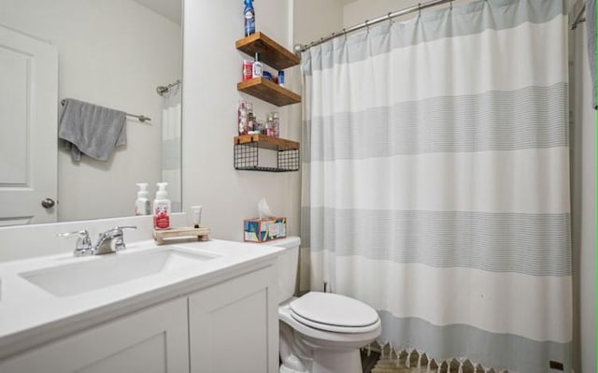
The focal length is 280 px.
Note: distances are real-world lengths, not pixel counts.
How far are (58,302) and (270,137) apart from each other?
1.08 metres

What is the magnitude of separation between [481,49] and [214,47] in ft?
4.16

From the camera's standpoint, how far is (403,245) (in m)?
1.42

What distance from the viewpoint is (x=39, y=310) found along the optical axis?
0.48 metres

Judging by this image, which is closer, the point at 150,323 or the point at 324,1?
the point at 150,323

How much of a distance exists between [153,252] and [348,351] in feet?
3.05

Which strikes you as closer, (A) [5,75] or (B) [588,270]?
(A) [5,75]

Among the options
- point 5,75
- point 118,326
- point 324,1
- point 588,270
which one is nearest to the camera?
point 118,326

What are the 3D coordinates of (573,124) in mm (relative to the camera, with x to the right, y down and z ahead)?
(1239, -279, 1244)

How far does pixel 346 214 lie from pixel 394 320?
605 millimetres

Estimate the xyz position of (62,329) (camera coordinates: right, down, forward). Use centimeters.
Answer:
(-39, 24, 46)

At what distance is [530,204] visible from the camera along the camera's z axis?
3.90 feet

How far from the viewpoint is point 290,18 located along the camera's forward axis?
1817mm

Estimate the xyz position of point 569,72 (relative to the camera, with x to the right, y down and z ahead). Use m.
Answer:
(1.23, -0.52, 1.26)

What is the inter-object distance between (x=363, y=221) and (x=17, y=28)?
1.55 m

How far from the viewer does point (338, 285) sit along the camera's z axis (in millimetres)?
1628

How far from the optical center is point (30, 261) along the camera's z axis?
0.78m

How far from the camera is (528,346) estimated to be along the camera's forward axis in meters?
1.19

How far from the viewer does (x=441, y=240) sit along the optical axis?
1.34 m

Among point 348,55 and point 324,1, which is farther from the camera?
point 324,1

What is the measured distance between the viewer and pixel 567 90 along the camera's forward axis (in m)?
1.15

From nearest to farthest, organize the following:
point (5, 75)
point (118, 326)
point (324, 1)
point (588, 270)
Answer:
point (118, 326)
point (5, 75)
point (588, 270)
point (324, 1)

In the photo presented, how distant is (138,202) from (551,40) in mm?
1816
